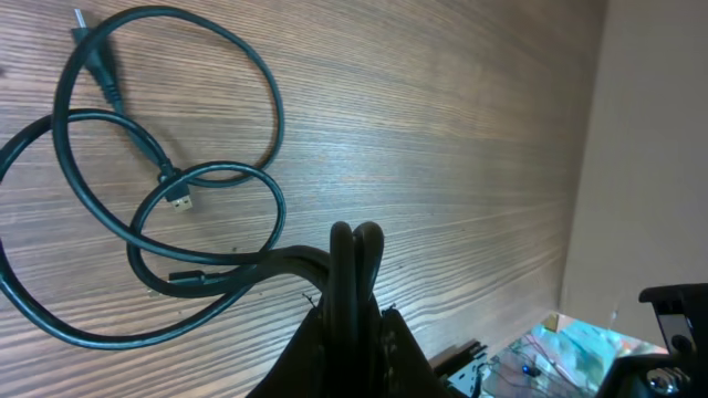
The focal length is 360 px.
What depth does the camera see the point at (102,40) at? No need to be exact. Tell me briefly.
About 212 mm.
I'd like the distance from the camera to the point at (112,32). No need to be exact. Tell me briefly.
Around 220 mm.
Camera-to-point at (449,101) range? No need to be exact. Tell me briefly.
Maybe 452 mm.
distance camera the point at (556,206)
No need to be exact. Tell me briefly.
Close to 746 mm.
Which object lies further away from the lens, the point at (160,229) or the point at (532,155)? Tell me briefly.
The point at (532,155) is farther.
